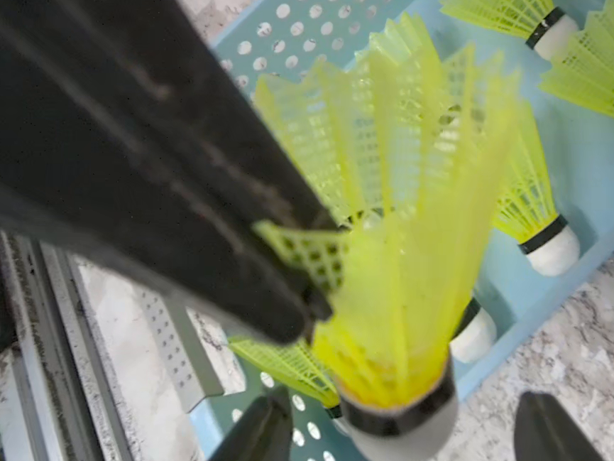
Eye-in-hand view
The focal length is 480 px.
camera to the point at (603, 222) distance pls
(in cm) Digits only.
22.4
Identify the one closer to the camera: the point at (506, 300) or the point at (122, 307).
point at (506, 300)
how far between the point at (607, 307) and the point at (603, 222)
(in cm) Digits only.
3.9
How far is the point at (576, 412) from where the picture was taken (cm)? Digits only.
22.1
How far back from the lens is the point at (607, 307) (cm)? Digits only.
22.1
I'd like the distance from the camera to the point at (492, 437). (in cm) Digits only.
23.6
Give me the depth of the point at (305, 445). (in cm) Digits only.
21.7
